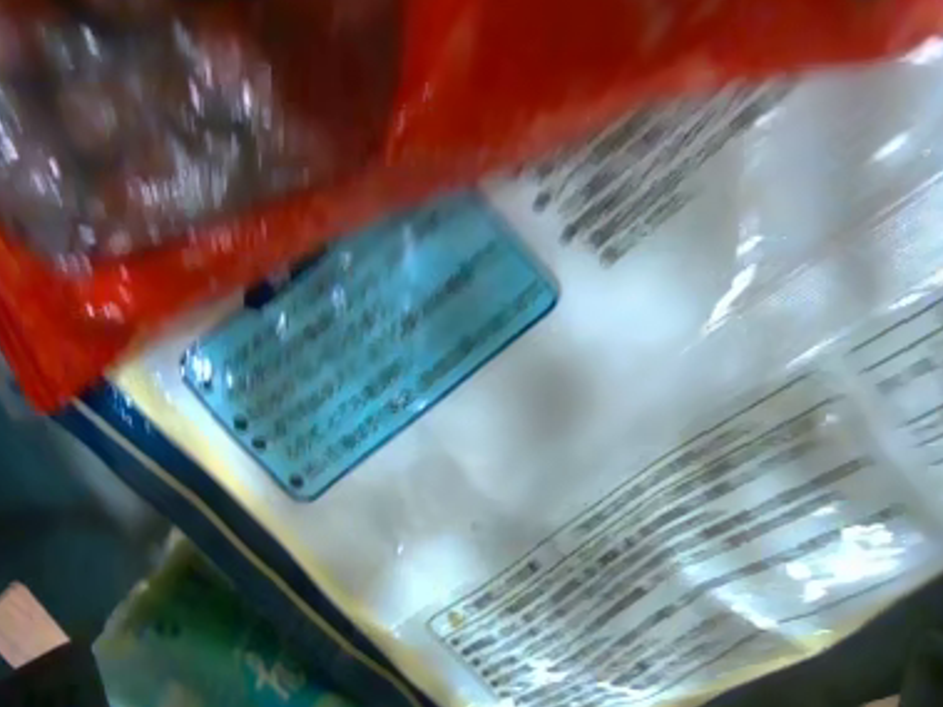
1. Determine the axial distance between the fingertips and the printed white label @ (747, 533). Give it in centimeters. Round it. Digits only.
4
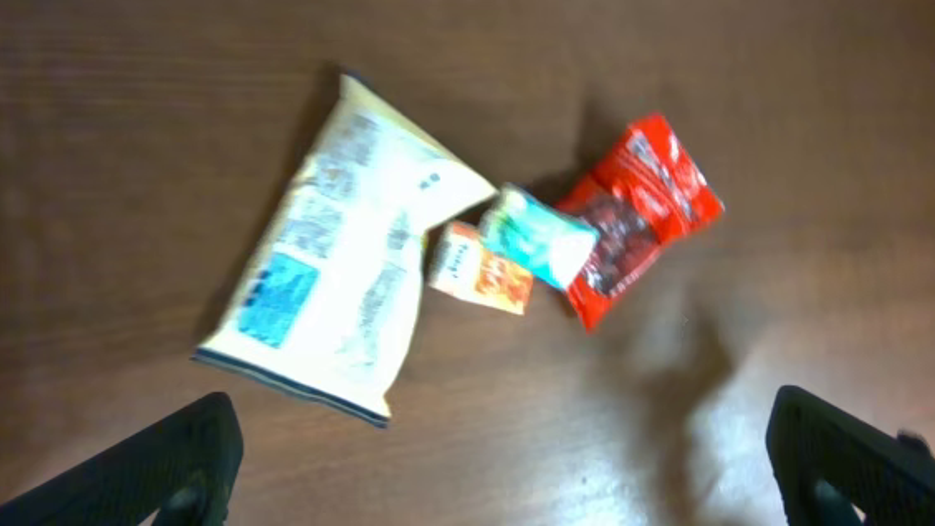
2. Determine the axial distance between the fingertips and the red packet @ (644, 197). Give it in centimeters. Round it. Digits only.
34
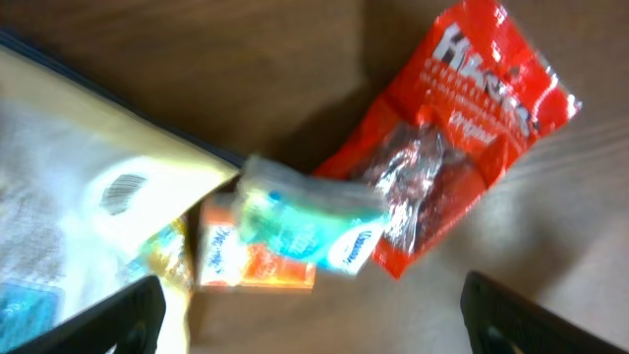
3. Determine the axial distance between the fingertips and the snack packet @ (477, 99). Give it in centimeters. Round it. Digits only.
11
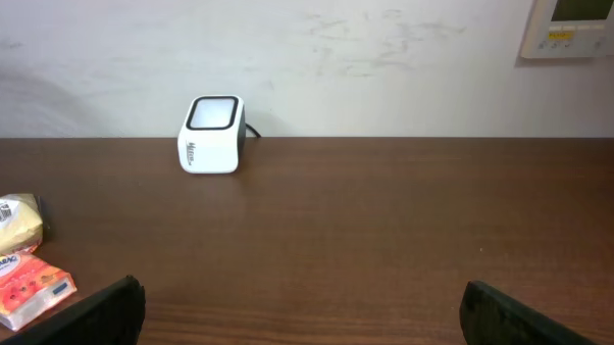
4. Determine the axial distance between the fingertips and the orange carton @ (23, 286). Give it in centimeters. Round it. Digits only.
15
